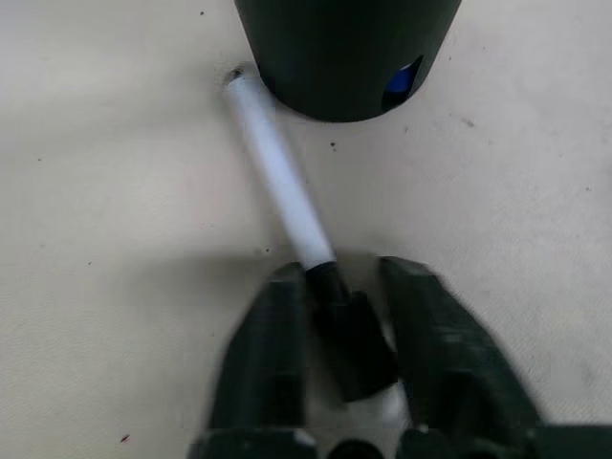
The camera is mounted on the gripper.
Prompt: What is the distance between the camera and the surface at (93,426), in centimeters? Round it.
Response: Around 10 cm.

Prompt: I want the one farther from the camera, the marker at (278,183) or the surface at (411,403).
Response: The marker at (278,183).

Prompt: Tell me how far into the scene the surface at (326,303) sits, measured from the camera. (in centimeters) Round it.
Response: Around 10 cm.

